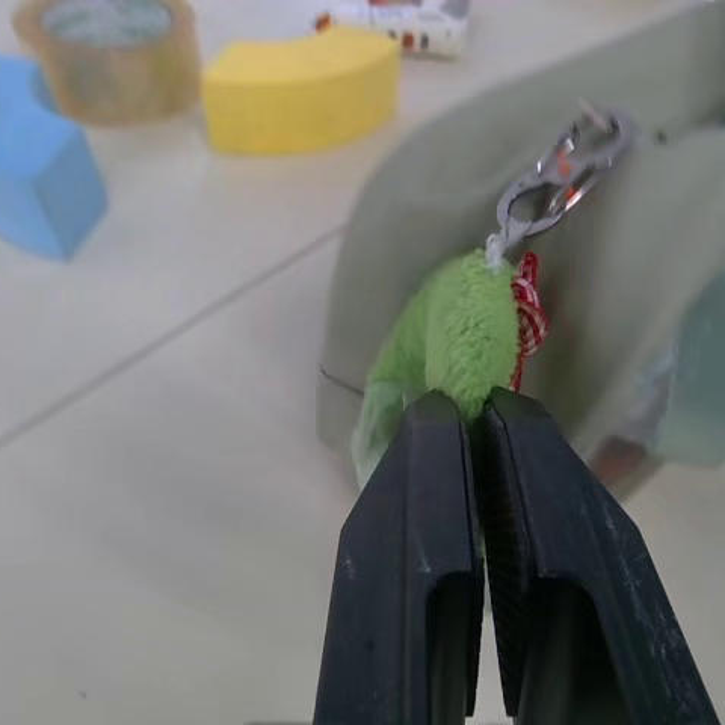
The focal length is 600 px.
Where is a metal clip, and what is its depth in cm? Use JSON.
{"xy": [574, 165], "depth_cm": 11.4}
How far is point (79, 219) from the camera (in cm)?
29.7
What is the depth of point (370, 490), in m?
0.071
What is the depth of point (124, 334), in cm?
26.9
